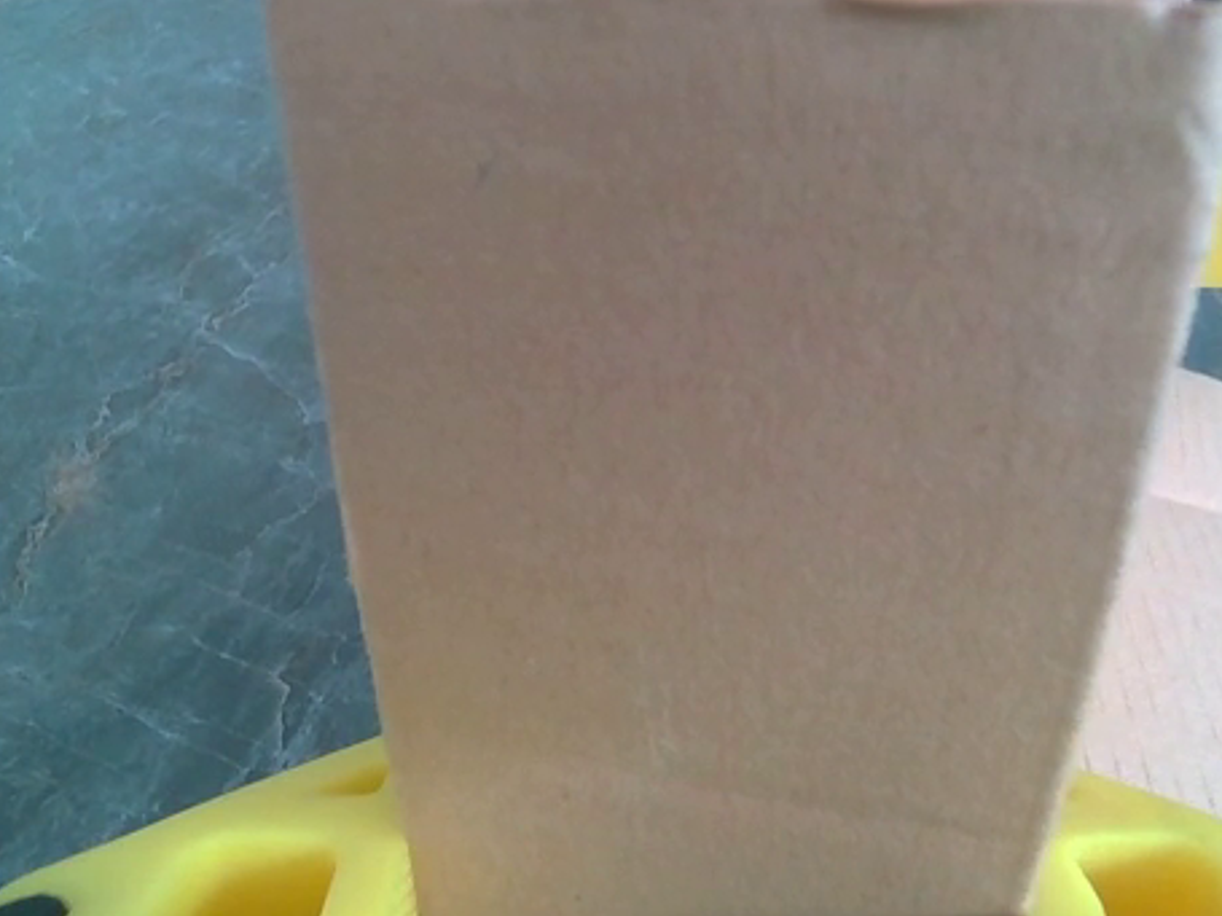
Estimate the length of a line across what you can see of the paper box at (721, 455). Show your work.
True size ≈ 4.0 cm
Opposite edges: (345, 509), (1159, 393)
Size in the image = √((1159 − 345)² + (509 − 393)²) = 822 px
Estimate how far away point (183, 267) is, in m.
0.32
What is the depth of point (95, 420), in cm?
27.2
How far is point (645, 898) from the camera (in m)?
0.06
